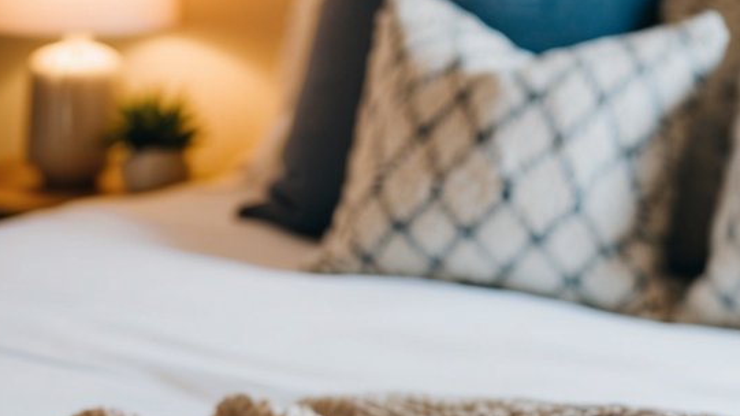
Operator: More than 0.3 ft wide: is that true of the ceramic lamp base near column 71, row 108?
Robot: yes
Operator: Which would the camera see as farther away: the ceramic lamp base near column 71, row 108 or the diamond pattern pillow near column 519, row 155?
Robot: ceramic lamp base
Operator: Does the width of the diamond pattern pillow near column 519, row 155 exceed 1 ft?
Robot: yes
